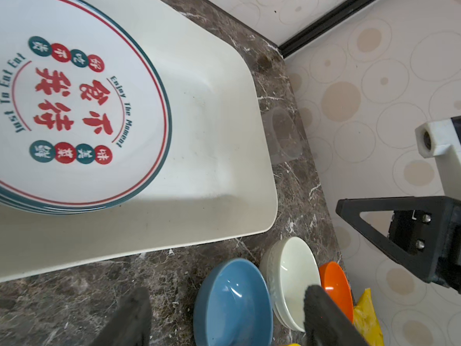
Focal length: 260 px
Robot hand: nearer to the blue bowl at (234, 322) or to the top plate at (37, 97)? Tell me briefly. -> The nearer one: the top plate.
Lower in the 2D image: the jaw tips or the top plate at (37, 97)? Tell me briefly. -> The jaw tips are lower in the 2D image.
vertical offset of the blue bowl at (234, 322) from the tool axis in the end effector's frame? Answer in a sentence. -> Go 9.3 inches down.
